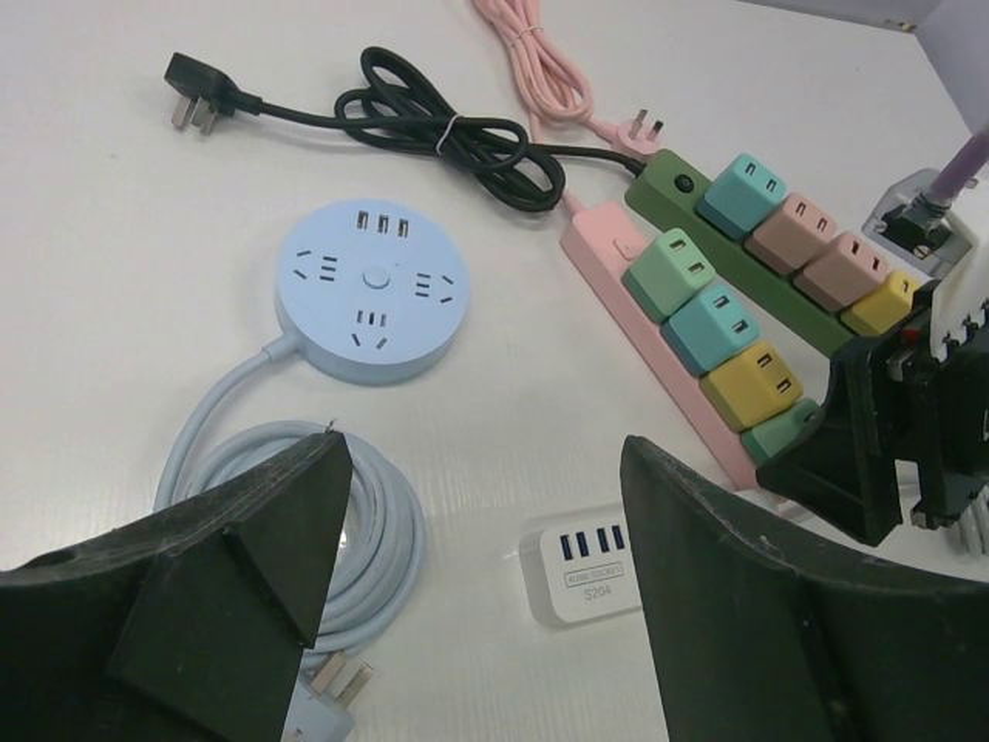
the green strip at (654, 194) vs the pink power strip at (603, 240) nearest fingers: pink power strip
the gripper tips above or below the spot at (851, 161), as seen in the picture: below
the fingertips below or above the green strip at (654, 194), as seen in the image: below
